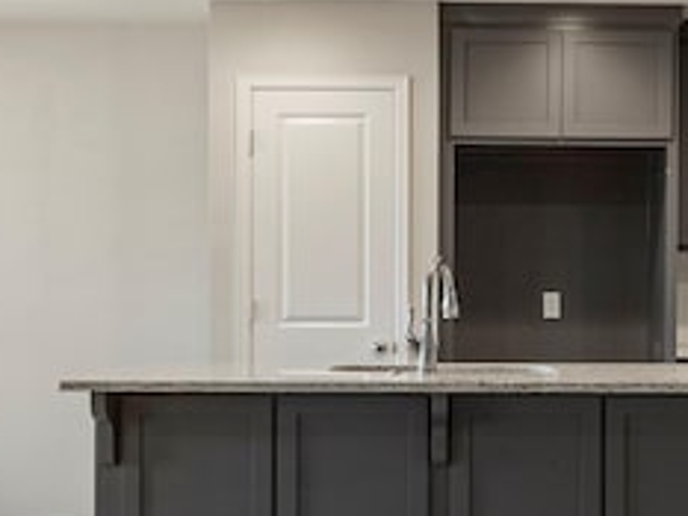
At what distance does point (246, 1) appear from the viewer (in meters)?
6.69

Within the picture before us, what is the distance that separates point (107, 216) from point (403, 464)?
3.25 m

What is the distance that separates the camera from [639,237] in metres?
7.20

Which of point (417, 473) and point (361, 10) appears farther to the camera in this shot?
point (361, 10)

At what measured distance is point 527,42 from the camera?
21.9ft

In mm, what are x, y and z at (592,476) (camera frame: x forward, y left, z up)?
(4607, -741, -654)

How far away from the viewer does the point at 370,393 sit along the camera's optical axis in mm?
4620

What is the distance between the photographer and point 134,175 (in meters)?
7.50

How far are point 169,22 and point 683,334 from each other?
2828 millimetres

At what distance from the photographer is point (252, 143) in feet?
21.9

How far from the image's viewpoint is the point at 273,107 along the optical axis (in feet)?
21.9

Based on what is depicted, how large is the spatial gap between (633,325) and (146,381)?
10.7ft

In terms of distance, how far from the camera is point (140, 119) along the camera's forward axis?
24.6 feet

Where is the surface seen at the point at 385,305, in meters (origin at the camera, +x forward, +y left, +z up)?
(6.65, -0.18, -0.20)

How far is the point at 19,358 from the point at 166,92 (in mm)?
1443

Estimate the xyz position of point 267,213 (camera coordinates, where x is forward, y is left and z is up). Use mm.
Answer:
(6696, 323, 188)

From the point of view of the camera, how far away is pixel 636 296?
719cm

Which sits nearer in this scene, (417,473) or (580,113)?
(417,473)

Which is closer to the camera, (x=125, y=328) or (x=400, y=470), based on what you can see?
(x=400, y=470)

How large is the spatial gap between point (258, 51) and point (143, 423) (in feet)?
8.05

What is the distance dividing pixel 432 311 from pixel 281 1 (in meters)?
2.25
